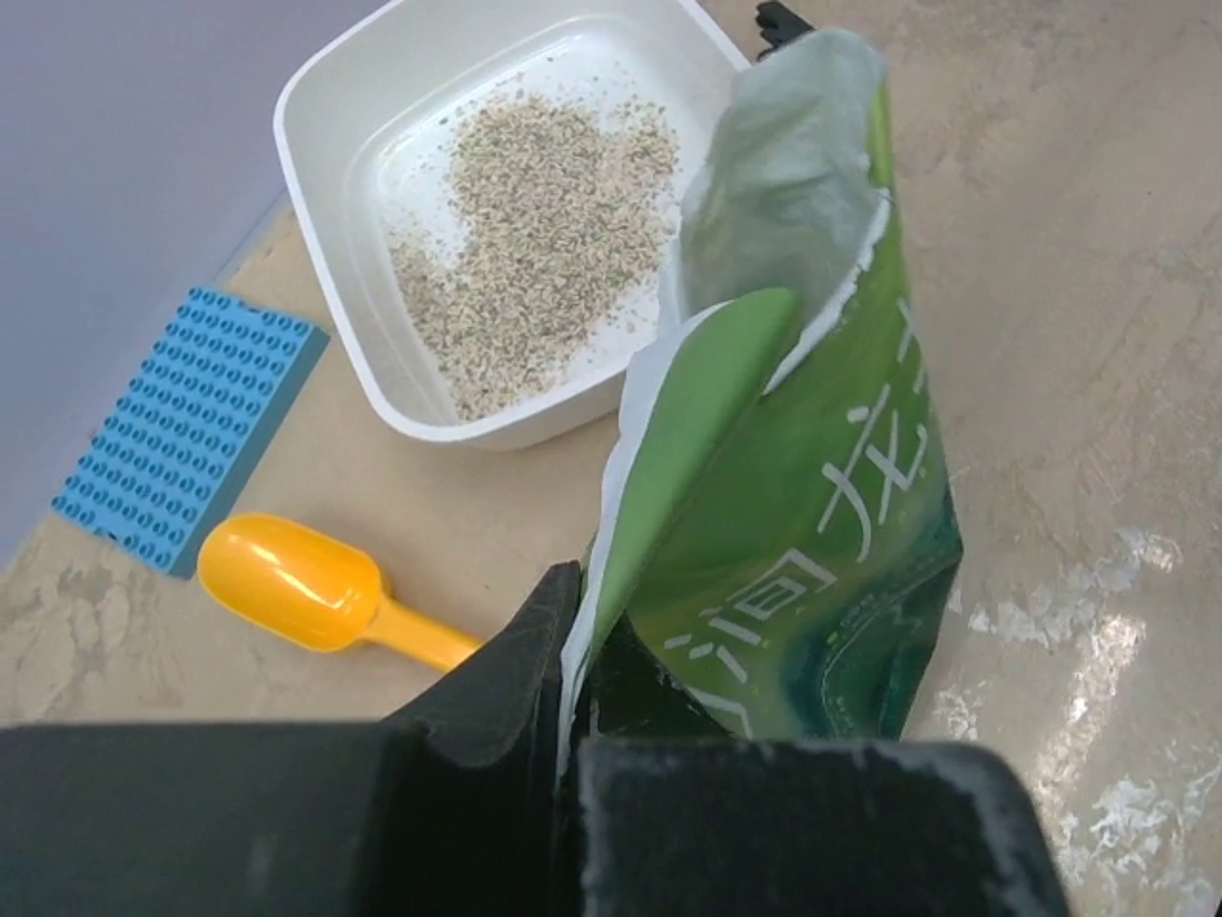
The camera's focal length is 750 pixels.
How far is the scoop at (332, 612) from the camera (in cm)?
39.3
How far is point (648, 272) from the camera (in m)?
0.476
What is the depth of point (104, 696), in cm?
47.0
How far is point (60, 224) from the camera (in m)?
0.504
